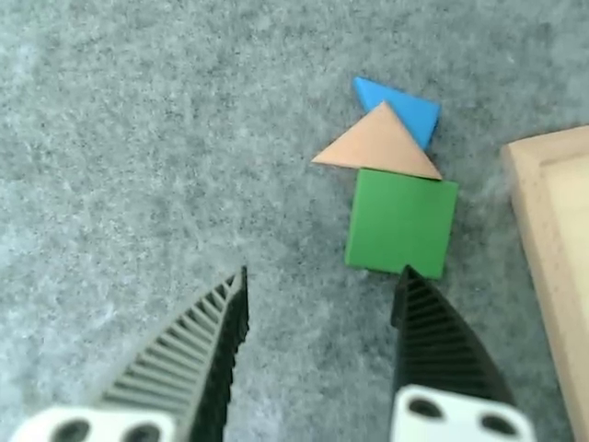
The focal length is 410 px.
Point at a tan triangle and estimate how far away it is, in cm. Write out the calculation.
Position in the image: (377, 143)
Edges: (376, 168), (385, 102)
Span in the image = sqrt((385 - 376)^2 + (168 - 102)^2) = 67 px
Actual span ≈ 2.2 cm
Depth = focal length * actual span / span in the image = 410 * 2.2 / 67 = 13.5 cm
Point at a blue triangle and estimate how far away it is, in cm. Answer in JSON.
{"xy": [410, 106], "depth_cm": 14.2}
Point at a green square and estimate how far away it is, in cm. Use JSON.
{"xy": [403, 221], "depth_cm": 13.4}
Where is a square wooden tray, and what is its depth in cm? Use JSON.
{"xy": [525, 211], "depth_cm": 13.7}
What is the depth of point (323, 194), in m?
0.148
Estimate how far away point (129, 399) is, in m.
0.078
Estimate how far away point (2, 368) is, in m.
0.152
